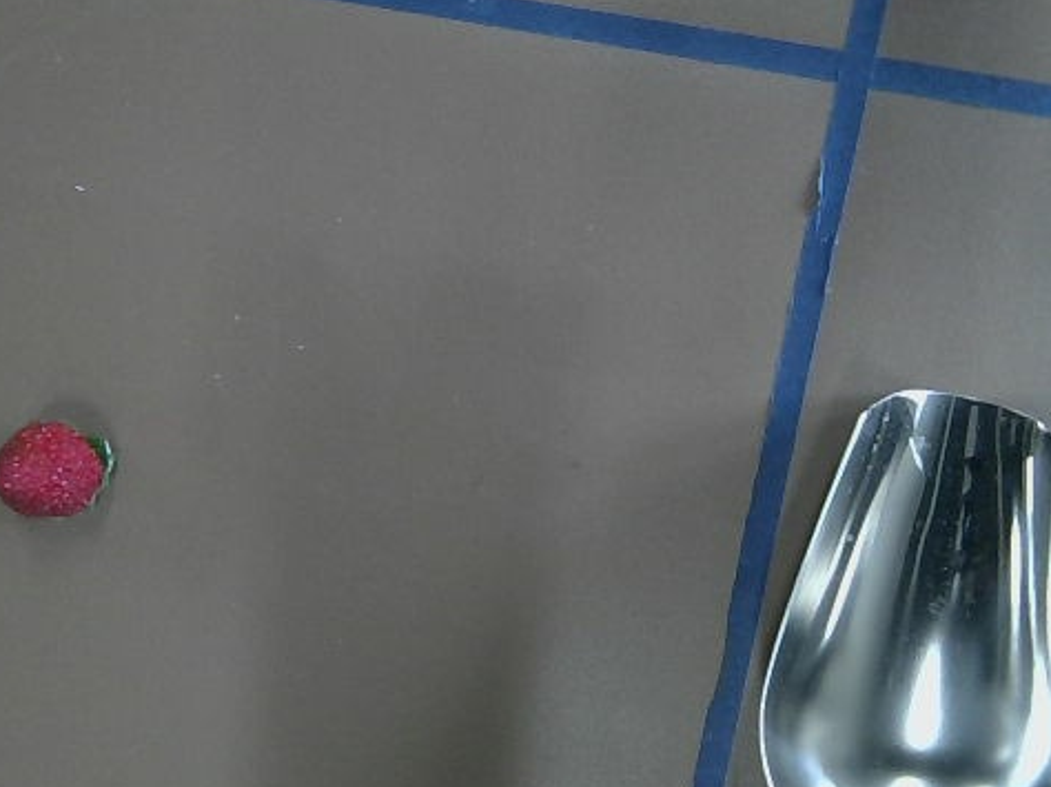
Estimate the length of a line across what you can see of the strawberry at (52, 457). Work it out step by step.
Real size ≈ 3.0 cm
Edges: (52, 422), (52, 515)
Size in pixels = 515 - 422 = 93 px
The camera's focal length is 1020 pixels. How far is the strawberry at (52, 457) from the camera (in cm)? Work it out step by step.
Distance from the camera = focal length × real size / size in pixels = 1020 × 3.0 / 93 = 32.9 cm
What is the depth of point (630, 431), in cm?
32.7
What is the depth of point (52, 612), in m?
0.345
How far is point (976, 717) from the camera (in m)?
0.301
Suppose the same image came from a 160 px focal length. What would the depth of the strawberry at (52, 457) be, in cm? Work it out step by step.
Distance from the camera = focal length × real size / size in pixels = 160 × 3.0 / 93 = 5.2 cm
